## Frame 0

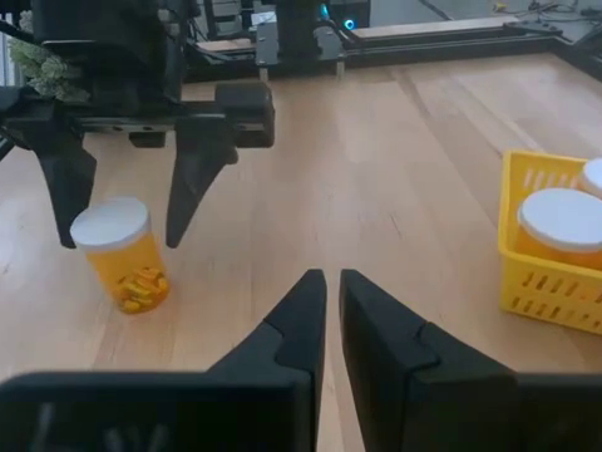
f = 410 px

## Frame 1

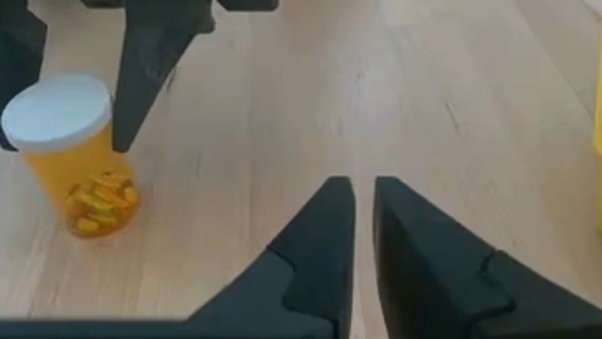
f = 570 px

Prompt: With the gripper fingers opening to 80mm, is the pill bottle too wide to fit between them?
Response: no

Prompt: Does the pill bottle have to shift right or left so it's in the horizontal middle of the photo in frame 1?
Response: right

